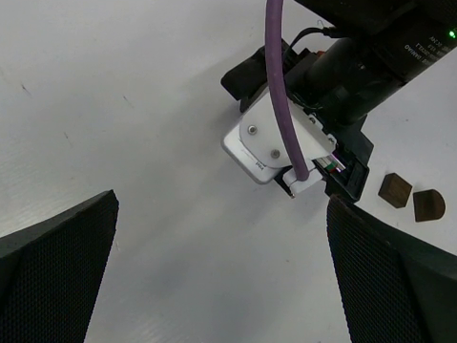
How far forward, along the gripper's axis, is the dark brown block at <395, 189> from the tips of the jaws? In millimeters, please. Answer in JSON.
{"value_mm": 162}
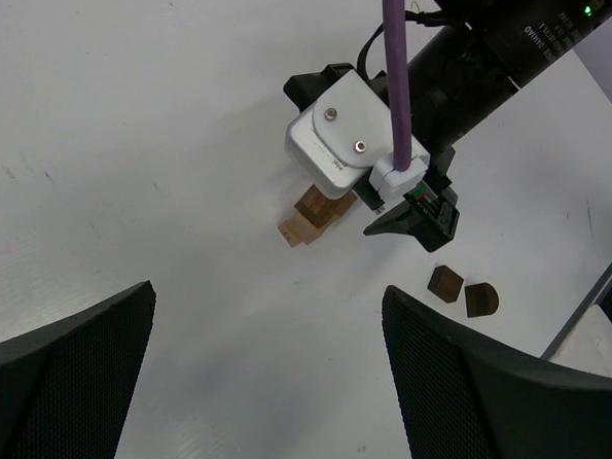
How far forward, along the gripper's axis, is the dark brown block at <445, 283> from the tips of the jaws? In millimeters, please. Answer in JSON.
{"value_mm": 162}
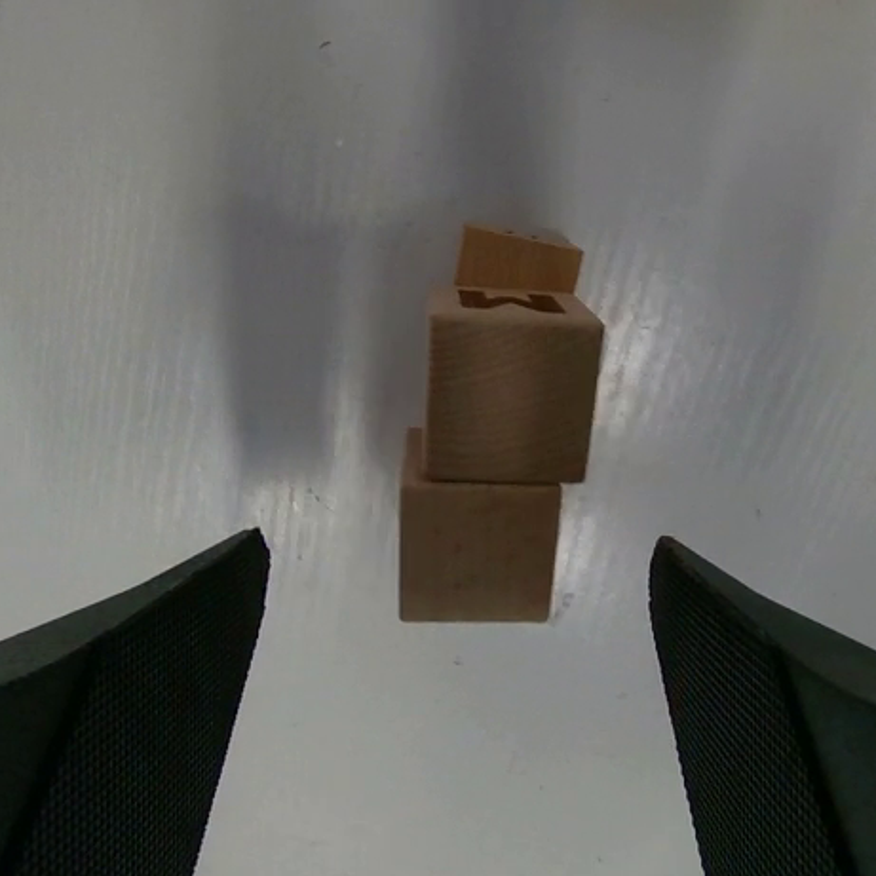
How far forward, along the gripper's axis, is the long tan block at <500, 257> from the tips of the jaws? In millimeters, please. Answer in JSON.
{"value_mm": 44}
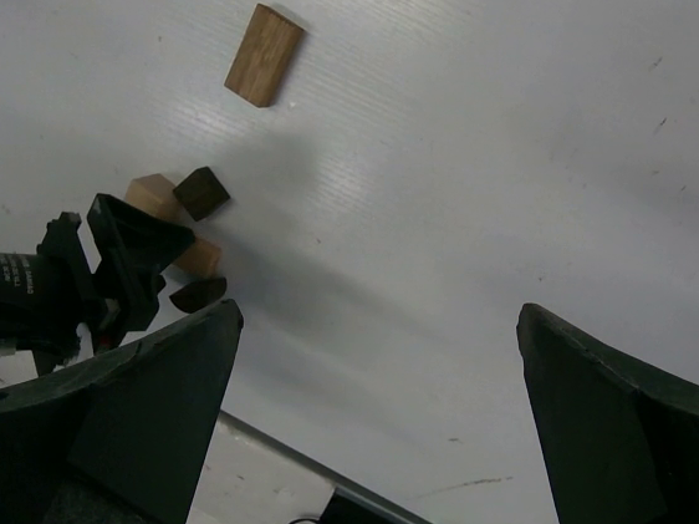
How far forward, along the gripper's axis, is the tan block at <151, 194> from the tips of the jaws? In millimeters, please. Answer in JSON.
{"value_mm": 180}
